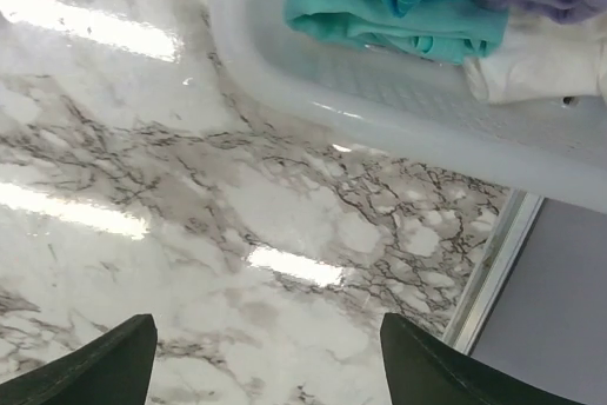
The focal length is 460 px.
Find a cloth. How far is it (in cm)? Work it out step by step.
Location: (442, 31)
Edges: (286, 3), (502, 37)
Span in the image = sqrt((502 - 286)^2 + (37 - 3)^2) = 219 px
Physical span ≈ 11.3 cm
Depth = focal length * physical span / span in the image = 460 * 11.3 / 219 = 23.7 cm
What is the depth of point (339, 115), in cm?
19.2
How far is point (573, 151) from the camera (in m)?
0.220
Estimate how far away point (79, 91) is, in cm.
28.9
